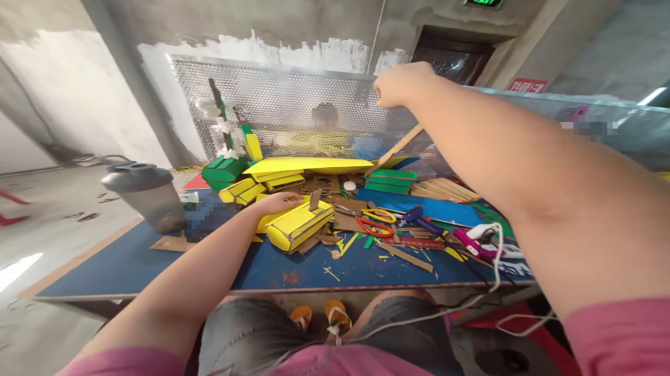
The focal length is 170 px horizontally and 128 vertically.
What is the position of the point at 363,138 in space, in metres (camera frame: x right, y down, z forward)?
(0.192, -0.446, 1.152)

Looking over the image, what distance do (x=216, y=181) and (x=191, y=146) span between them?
238.7 cm

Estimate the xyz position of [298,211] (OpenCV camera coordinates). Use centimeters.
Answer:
(-8.7, 7.4, 41.2)

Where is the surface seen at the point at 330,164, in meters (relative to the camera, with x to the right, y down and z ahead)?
(-0.016, -0.104, 0.564)

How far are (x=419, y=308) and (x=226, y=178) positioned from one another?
30.97 inches

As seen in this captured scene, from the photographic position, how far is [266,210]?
0.414 m

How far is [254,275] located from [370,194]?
0.483 metres

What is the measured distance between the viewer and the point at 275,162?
1.860ft

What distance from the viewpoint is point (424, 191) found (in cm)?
70.3

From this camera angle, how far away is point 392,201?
620 millimetres

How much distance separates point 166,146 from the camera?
211.5 cm

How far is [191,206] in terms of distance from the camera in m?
0.486

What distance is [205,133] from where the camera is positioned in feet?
2.117

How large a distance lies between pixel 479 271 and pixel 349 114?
1.217 meters

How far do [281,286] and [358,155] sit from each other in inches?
40.44

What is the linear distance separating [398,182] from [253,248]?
523 mm

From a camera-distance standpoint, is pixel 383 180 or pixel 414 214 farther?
pixel 383 180

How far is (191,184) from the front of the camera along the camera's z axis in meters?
0.591

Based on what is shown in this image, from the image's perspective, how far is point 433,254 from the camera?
42.8 centimetres
